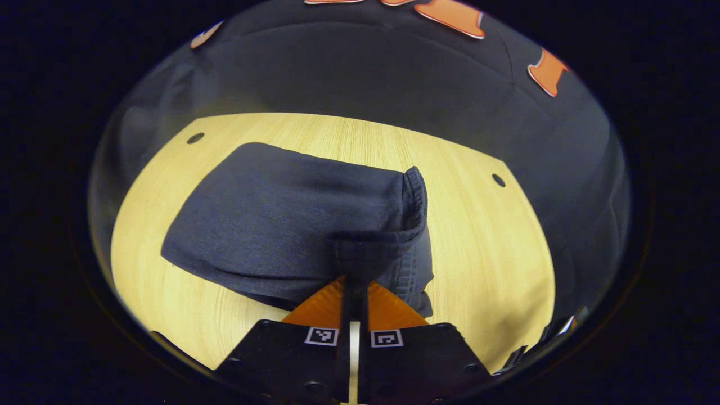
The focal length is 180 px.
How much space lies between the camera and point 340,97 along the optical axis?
1.257 ft

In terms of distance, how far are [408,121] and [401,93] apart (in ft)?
0.37

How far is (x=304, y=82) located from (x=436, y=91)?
1.089ft

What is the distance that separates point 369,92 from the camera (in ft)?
1.19

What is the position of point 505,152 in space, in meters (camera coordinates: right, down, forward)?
(0.591, -0.254, 0.516)

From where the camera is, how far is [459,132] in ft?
1.52

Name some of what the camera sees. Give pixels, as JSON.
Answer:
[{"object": "table", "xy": [495, 248]}, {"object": "jeans", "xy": [292, 236]}]

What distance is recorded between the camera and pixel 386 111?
1.391 ft

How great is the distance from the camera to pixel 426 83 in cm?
31.3

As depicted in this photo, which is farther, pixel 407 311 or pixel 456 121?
pixel 456 121

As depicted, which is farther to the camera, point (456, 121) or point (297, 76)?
point (456, 121)

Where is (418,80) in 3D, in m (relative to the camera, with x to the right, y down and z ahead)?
(0.138, -0.342, 0.307)

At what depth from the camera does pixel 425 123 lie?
1.474 ft

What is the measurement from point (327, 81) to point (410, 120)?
0.26 m

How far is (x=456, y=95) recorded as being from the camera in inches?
13.04

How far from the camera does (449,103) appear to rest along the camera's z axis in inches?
14.29

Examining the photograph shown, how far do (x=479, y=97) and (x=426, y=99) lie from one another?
162mm

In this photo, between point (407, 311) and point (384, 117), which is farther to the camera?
point (384, 117)
